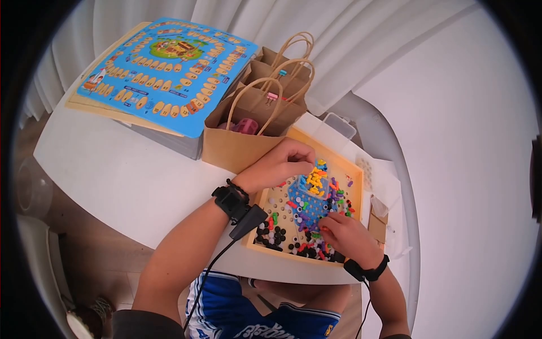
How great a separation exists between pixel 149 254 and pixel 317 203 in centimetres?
38.0

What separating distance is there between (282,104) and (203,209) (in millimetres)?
207

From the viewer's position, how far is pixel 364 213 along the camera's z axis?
0.52 metres

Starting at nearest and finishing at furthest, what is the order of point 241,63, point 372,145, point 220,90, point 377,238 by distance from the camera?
point 220,90
point 241,63
point 377,238
point 372,145

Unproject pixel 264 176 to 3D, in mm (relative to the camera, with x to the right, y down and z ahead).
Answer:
(-20, -4, 267)

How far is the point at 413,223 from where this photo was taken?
3.760ft

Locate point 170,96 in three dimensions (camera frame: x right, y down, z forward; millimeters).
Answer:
(-153, -117, 191)

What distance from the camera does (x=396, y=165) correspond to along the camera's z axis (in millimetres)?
1393

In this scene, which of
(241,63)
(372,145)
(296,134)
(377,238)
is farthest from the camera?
(372,145)

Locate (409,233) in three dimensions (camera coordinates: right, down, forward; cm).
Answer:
(118.8, 49.3, 118.8)

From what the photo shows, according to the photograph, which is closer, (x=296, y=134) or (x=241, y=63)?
(x=241, y=63)

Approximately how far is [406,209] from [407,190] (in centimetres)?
18.3

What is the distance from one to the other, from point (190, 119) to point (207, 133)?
0.114ft

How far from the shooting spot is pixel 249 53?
0.950ft

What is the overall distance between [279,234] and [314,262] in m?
0.11

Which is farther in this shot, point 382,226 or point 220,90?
point 382,226

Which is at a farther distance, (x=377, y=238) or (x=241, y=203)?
(x=377, y=238)

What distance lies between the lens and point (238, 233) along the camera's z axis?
26.9 centimetres

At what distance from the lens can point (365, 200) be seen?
533 millimetres

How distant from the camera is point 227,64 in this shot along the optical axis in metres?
0.25

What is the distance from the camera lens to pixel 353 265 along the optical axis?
33.8 centimetres

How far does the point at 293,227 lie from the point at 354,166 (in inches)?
11.18

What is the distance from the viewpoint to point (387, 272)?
0.924 ft
